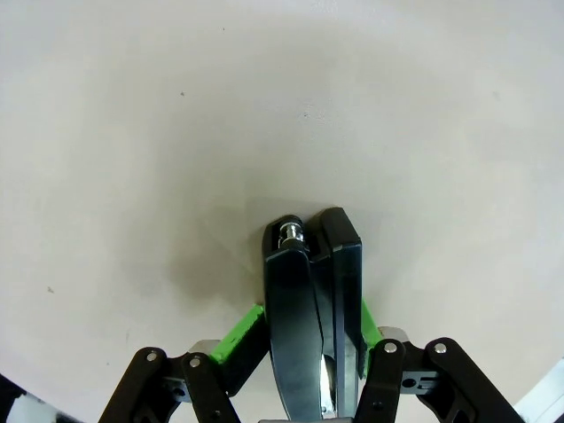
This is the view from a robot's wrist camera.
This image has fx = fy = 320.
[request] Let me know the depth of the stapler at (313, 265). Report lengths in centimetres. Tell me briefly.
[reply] The range from the camera to the stapler at (313, 265) is 10.7 centimetres.
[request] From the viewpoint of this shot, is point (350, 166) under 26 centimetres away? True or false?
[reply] true
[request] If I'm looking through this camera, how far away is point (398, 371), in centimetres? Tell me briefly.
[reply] The camera sees point (398, 371) at a depth of 9.0 centimetres.
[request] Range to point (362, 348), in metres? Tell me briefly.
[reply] Relative to the camera, point (362, 348) sits at a depth of 0.118 metres.
